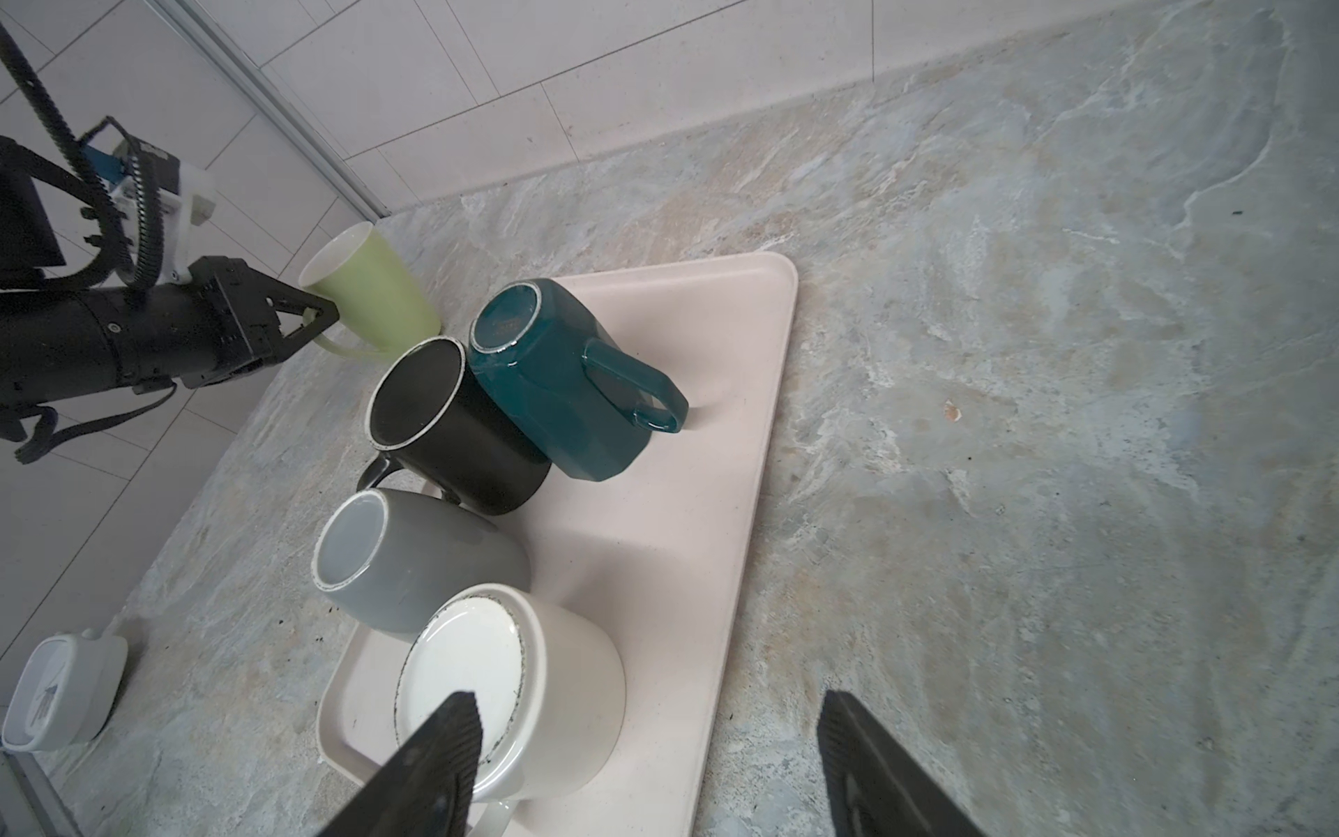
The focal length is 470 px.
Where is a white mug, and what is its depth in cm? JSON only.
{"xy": [504, 646], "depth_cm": 20.5}
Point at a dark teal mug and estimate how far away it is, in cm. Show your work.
Position in the image: (579, 393)
Endpoints: (490, 299), (641, 450)
Size in pixels = sqrt((641 - 490)**2 + (450 - 299)**2) = 214 px
Real size ~ 12.8 cm
Distance from the camera = focal length * real size / size in pixels = 470 * 12.8 / 214 = 28.1 cm
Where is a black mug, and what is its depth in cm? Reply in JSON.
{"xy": [439, 431], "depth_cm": 27.9}
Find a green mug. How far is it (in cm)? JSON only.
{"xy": [356, 271], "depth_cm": 42.4}
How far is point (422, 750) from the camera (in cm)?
7.7
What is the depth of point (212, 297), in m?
0.33
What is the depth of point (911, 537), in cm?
23.8
